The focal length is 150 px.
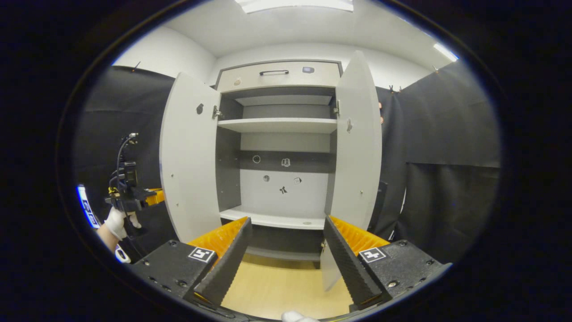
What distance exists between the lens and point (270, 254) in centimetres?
60.3

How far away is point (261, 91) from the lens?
511 millimetres

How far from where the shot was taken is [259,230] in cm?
64.2

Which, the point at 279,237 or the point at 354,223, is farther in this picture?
the point at 279,237

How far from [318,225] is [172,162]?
0.59 meters

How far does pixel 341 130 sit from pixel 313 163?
376mm

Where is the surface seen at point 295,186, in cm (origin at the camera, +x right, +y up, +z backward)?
(5.0, -14.2, -79.9)

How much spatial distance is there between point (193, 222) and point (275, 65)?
75.5 centimetres

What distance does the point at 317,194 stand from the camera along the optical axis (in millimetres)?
787

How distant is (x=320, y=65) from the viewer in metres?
0.44

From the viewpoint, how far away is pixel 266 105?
29.41 inches

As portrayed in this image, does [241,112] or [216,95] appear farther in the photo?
[241,112]

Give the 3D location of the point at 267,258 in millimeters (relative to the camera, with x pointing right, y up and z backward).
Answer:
(-113, -623, -667)

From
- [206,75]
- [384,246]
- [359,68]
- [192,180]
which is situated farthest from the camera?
[206,75]

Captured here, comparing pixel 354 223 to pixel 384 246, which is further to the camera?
pixel 354 223

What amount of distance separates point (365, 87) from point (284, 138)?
1.922ft

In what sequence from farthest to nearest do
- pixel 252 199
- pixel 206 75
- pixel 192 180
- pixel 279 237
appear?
1. pixel 206 75
2. pixel 252 199
3. pixel 279 237
4. pixel 192 180

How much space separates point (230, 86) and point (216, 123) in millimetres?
186

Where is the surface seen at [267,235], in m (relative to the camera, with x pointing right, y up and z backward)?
(-0.096, -0.415, -0.647)

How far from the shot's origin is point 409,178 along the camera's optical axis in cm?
82.9

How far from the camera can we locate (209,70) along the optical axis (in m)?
1.23

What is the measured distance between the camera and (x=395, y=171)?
2.943ft

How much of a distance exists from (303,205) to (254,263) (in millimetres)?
496
